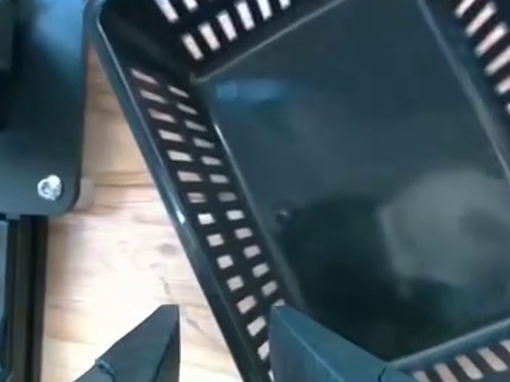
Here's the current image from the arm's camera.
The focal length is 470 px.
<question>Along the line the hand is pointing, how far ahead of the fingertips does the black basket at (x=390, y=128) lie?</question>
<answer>around 0.070m</answer>
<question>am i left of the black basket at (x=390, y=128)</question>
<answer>yes</answer>
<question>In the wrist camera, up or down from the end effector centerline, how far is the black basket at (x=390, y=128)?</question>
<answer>up: 0.039m</answer>
